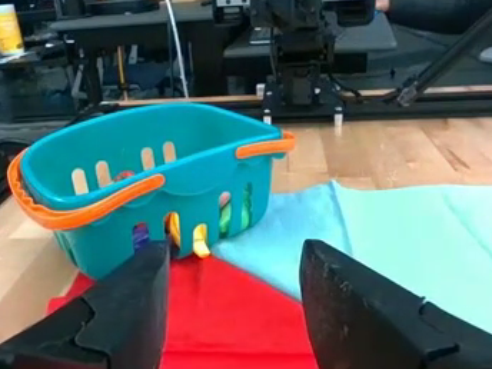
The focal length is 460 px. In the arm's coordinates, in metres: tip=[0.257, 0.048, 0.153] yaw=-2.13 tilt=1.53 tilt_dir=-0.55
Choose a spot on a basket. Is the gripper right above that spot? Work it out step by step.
Basket: pixel (150, 190)
Where the gripper would land: below the image
Error right in the image ≈ -0.051 m
Error up in the image ≈ 0.213 m
Image right, in the arm's axes = (cos(yaw), sin(yaw)) = (cos(-2.13), sin(-2.13)) = (-0.531, -0.848)
Image up, in the arm's axes = (-sin(yaw), cos(yaw)) = (0.848, -0.531)
Move = error right * image right + error up * image up = -0.051 * (-0.531, -0.848) + 0.213 * (0.848, -0.531) = (0.208, -0.070) m
New position = tip + move = (0.257, 0.048) + (0.208, -0.070) = (0.465, -0.022) m
Length of the move = sqrt(0.208^2 + (-0.070)^2) = 0.219 m
Lined up (within 0.02 m)? 0.219 >= 0.02, so no
